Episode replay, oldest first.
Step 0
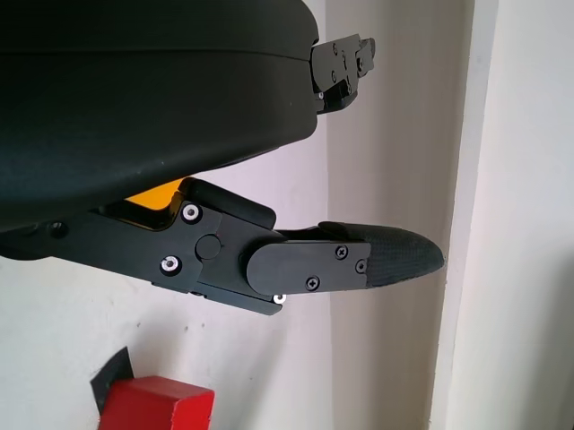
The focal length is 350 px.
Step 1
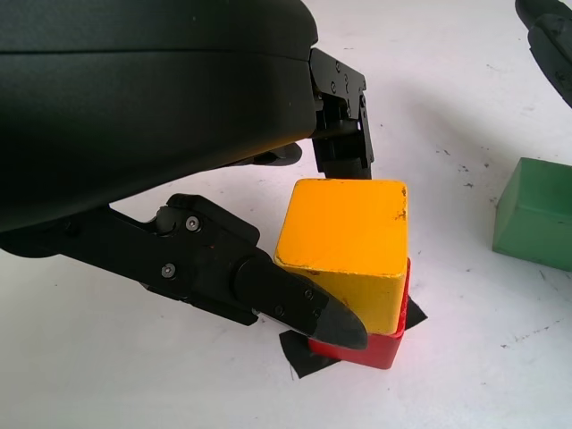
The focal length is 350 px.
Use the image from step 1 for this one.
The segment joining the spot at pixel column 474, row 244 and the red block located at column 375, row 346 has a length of 3.8 inches.
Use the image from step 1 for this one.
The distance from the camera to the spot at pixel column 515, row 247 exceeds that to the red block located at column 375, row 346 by 1.4 inches.
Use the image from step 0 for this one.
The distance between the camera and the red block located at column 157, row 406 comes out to 7.1 inches.
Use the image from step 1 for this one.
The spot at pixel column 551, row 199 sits 7.0 inches from the camera.
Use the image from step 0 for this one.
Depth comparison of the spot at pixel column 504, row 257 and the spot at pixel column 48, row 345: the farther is the spot at pixel column 504, row 257.
